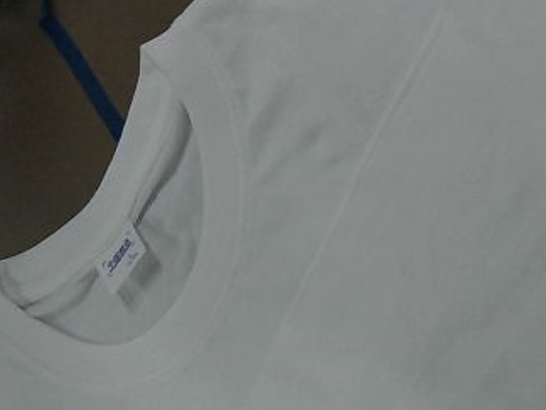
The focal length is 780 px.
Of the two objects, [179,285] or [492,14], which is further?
[179,285]

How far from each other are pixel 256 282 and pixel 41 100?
6.51 inches

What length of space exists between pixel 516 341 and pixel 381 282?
6.0cm

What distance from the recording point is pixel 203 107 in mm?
371

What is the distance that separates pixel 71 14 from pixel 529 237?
0.265m

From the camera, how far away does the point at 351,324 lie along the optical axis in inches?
12.82

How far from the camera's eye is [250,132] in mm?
357

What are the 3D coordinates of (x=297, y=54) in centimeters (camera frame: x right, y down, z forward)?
(1.1, -6.6, 34.7)

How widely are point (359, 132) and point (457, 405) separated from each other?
0.119 meters

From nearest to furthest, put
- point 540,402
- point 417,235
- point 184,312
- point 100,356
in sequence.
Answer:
point 540,402 < point 417,235 < point 184,312 < point 100,356

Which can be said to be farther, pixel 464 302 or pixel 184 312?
pixel 184 312

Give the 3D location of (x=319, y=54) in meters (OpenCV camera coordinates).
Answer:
(0.020, -0.065, 0.341)

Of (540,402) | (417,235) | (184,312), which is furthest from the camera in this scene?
(184,312)

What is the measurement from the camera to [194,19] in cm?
37.5

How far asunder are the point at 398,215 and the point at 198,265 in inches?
4.10

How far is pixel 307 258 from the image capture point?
1.110 ft

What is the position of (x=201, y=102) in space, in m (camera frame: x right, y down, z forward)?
(-0.033, -0.048, 0.372)

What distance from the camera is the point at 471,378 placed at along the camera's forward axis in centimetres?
29.8

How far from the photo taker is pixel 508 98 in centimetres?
29.6

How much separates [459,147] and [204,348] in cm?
15.0

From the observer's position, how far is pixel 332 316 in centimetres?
33.1

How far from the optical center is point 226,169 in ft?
1.191

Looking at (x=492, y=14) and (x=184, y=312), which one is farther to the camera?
(x=184, y=312)
